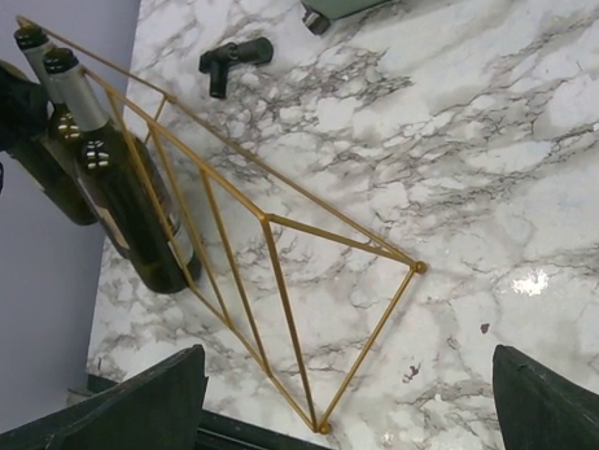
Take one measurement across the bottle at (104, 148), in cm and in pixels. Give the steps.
True span ≈ 28.6 cm
Endpoints: (51, 49), (180, 289)
Apparent span = √((180 − 51)² + (289 − 49)²) = 272 px
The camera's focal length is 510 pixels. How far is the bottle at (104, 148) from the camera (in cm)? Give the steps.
Distance from the camera = focal length × true span / apparent span = 510 × 28.6 / 272 = 53.6 cm
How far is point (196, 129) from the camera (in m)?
0.71
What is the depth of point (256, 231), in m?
0.61
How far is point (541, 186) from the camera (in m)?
0.42
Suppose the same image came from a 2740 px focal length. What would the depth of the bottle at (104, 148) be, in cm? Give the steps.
Distance from the camera = focal length × true span / apparent span = 2740 × 28.6 / 272 = 288.1 cm
